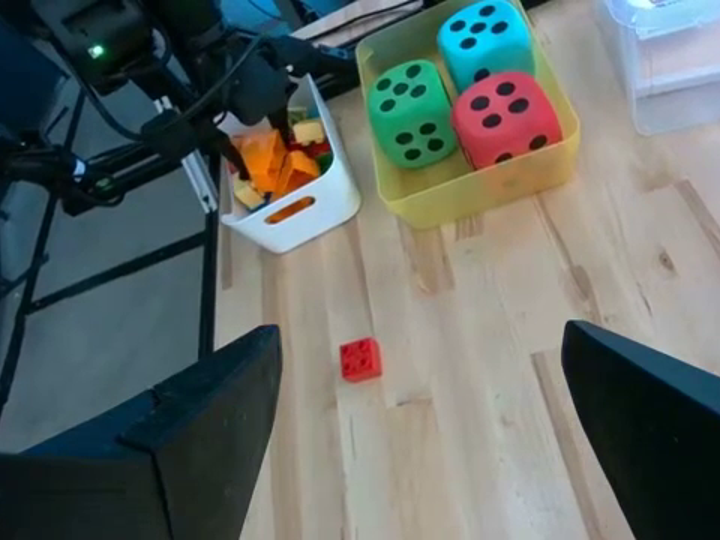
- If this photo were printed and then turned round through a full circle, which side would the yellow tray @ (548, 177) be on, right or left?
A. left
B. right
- B.
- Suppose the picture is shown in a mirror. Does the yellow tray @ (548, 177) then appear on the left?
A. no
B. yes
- B.
